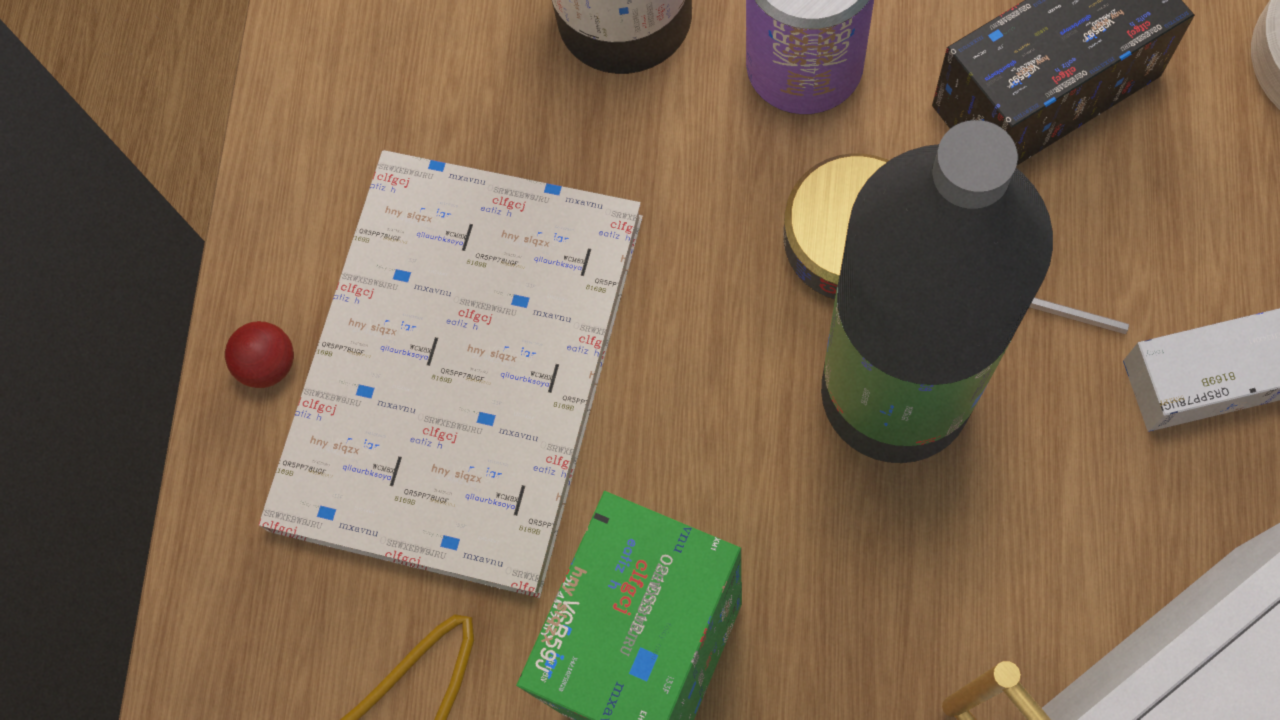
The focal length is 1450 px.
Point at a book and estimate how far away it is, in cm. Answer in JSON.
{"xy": [456, 373], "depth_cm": 84.8}
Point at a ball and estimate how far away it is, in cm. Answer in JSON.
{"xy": [259, 354], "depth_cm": 84.2}
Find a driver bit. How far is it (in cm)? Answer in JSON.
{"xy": [1080, 315], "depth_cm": 84.8}
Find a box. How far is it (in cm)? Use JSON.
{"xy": [1057, 65], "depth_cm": 82.5}
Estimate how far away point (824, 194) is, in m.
0.85
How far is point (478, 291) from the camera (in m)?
0.86
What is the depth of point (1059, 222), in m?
0.87
